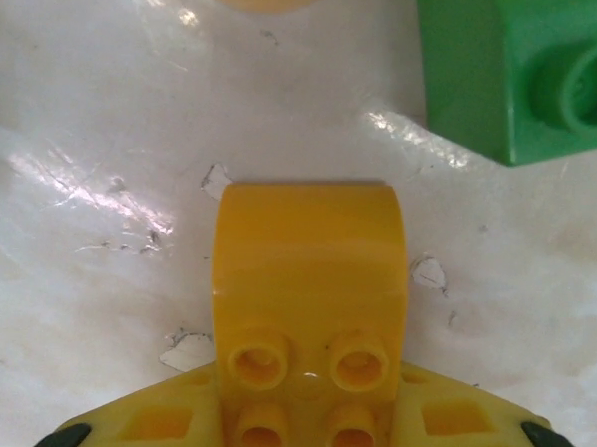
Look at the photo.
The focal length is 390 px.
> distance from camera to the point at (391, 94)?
The point at (391, 94) sits about 7.1 cm away.
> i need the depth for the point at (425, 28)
6.4 cm.
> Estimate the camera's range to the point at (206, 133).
It's about 7.2 cm away.
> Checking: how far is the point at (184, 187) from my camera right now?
About 7.6 cm from the camera.
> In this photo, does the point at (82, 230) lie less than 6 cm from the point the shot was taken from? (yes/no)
No.
